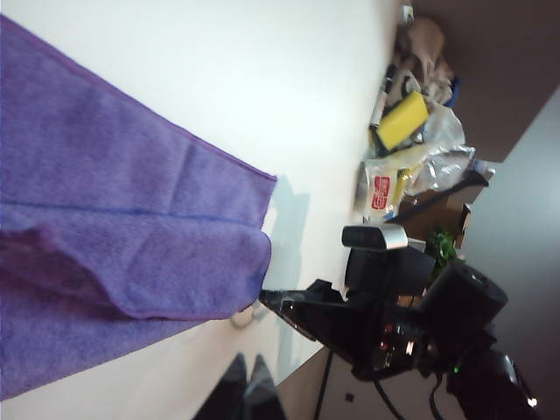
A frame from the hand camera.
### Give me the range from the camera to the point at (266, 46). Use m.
roughly 0.326m

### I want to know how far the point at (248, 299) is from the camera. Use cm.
roughly 35.0cm

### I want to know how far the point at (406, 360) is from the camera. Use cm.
roughly 32.0cm

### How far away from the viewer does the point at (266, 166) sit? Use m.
roughly 0.381m

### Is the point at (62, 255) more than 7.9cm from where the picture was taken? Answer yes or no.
yes

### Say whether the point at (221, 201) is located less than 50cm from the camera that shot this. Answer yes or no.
yes

